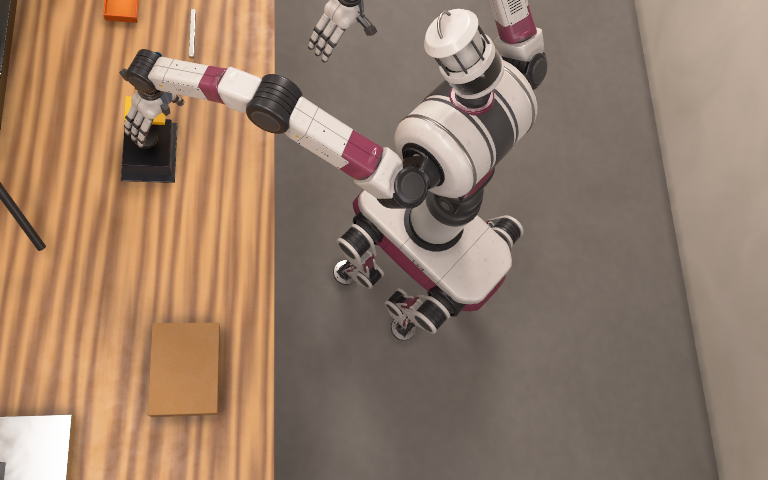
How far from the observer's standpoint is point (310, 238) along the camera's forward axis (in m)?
2.659

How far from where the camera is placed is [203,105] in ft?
6.421

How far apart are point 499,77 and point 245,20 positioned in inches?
37.70

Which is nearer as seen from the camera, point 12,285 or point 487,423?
point 12,285

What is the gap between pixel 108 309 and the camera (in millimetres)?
1740

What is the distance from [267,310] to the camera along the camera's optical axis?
5.976 ft

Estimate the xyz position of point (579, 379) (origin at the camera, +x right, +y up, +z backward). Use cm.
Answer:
(77.5, -55.3, -271.4)

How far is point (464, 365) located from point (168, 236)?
4.251 feet

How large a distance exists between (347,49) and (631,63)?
1.360 meters

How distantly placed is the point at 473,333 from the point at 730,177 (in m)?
1.175

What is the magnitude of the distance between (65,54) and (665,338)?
2.445 metres

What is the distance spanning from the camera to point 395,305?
2340 mm

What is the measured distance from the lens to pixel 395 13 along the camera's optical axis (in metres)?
3.049

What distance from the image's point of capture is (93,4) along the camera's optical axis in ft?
6.496

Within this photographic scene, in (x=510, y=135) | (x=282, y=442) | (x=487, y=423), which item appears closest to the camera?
(x=510, y=135)

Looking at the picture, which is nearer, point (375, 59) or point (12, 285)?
point (12, 285)

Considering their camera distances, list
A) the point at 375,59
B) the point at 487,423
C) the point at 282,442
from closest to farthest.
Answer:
1. the point at 282,442
2. the point at 487,423
3. the point at 375,59

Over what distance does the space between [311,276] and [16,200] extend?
1.106 meters

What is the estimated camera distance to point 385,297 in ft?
8.695

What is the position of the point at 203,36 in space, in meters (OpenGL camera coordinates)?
(-0.533, 0.601, -2.022)

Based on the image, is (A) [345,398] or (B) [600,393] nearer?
(A) [345,398]

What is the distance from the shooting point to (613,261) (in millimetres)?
2902

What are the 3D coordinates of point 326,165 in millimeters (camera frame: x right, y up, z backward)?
(-232, 301, -2764)
